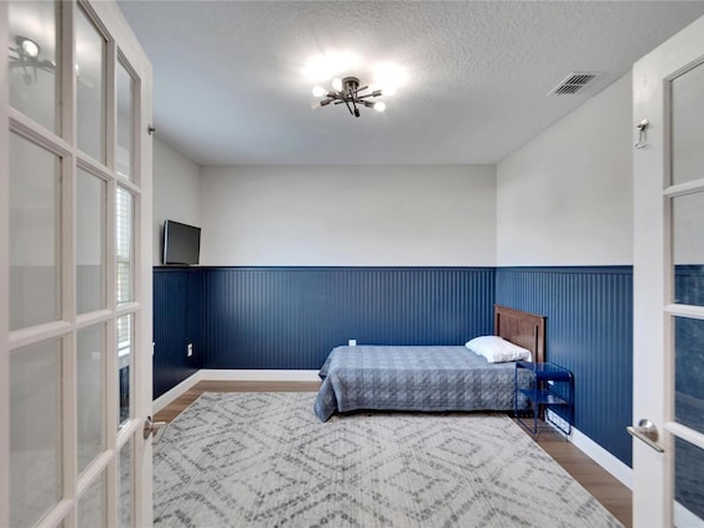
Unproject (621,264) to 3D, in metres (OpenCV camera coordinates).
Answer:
(1.82, 0.00, 2.23)

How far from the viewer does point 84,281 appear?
0.76 metres

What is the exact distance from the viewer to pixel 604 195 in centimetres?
239

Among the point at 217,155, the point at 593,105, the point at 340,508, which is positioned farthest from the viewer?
the point at 217,155

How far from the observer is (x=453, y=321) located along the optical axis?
165 inches

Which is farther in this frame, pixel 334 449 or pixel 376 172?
pixel 376 172

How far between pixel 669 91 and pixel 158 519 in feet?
9.47

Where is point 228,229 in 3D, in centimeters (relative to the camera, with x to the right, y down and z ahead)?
(-157, -44, 424)

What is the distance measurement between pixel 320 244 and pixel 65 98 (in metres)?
3.59

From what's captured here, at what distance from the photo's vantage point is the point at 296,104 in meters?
2.61

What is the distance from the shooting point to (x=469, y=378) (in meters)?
3.14

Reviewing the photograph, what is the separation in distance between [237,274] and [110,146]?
352cm

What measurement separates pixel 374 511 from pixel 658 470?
1.48m

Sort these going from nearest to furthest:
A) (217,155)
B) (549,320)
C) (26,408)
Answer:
1. (26,408)
2. (549,320)
3. (217,155)

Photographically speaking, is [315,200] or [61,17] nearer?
[61,17]

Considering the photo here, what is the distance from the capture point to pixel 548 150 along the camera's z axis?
10.0 feet

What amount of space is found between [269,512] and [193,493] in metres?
0.53

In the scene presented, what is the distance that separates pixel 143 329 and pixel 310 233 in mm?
3253

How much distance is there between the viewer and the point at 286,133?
3176 millimetres

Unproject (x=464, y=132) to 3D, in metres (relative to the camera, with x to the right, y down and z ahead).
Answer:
(1.06, -1.25, 3.14)

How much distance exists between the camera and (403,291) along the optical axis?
4232 mm

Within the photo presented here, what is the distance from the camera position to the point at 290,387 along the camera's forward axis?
393 centimetres
